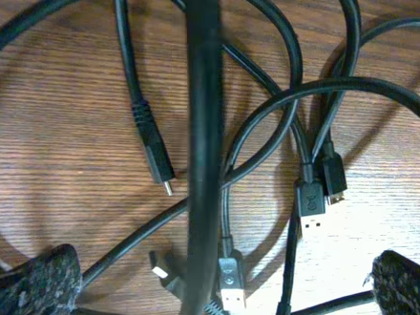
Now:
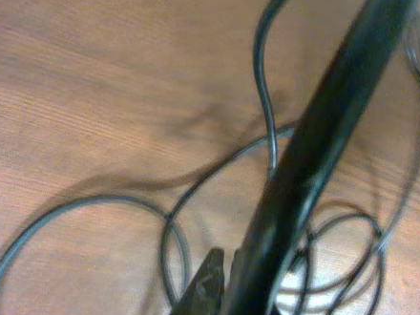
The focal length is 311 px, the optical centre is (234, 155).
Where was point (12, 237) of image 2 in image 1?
out of view
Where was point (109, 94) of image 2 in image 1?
out of view
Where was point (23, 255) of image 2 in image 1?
out of view
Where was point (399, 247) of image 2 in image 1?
[410, 140]
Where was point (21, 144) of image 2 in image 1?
out of view
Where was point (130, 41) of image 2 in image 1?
out of view
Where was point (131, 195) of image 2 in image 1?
out of view
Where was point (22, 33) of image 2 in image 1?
out of view
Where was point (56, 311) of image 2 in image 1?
out of view
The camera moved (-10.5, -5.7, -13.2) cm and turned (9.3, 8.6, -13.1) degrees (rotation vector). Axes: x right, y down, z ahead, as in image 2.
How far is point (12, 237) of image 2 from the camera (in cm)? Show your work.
Match in image 1: out of view, so can't triangulate
Depth by eye: about 20.1 cm
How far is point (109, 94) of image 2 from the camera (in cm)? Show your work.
Match in image 1: out of view, so can't triangulate
Depth by eye: about 21.8 cm
